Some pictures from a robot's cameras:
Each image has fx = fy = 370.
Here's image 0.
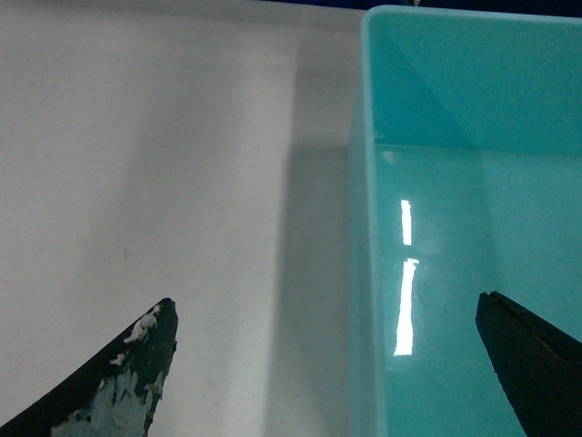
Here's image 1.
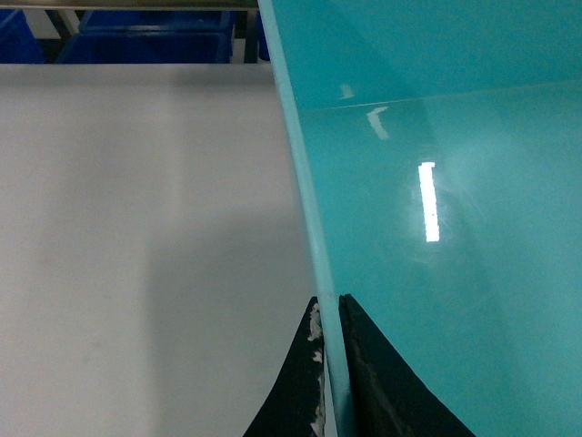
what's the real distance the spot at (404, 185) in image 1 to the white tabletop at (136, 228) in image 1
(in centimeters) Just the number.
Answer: 20.9
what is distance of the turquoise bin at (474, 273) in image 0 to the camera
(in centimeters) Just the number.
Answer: 23.0
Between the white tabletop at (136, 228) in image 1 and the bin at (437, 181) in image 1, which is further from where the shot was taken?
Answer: white tabletop
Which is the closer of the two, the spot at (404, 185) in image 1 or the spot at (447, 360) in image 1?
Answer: spot at (447, 360) in image 1
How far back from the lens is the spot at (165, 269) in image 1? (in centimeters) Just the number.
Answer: 27.4
